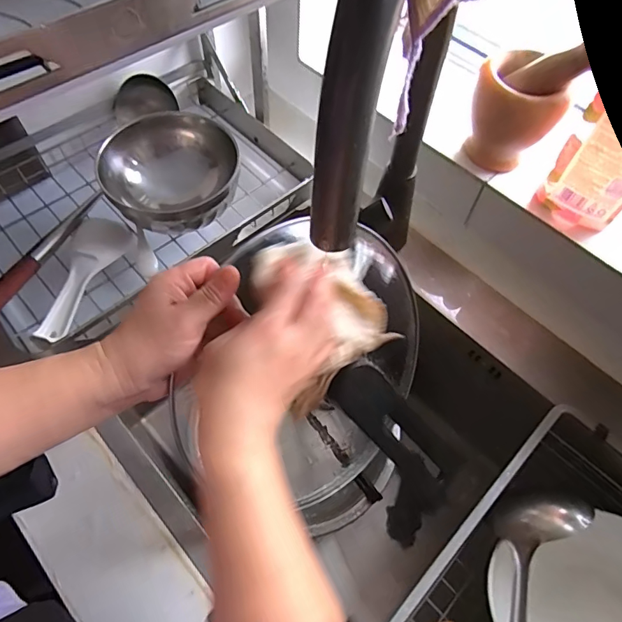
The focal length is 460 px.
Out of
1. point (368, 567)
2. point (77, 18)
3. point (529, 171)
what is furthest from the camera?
point (368, 567)

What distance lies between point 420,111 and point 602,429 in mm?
379

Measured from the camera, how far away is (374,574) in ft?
2.078

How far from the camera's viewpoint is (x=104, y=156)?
51.2 centimetres

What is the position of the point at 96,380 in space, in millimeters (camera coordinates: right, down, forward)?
(-137, 44, 293)

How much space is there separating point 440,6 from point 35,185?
0.566 m

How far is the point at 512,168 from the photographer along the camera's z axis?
56.3 centimetres

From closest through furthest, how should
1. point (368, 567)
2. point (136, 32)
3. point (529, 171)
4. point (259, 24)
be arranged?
1. point (136, 32)
2. point (259, 24)
3. point (529, 171)
4. point (368, 567)

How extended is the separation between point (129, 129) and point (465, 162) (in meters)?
0.408

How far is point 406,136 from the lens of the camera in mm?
454

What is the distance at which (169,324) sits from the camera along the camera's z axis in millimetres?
299

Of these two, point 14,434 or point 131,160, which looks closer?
point 14,434

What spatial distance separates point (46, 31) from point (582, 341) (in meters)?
0.587

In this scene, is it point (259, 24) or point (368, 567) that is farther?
point (368, 567)

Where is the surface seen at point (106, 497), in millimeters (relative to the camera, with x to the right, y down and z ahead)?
(-196, 179, 440)

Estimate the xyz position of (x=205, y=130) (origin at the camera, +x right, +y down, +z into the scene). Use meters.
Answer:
(-0.122, -0.209, 0.529)

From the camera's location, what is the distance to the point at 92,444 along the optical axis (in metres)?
0.459

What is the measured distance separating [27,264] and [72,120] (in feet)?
0.712

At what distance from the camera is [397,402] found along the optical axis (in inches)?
14.77

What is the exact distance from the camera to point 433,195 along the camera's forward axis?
63.0 cm

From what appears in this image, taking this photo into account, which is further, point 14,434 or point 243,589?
point 14,434

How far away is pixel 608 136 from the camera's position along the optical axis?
1.452ft

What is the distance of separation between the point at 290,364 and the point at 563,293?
419 mm
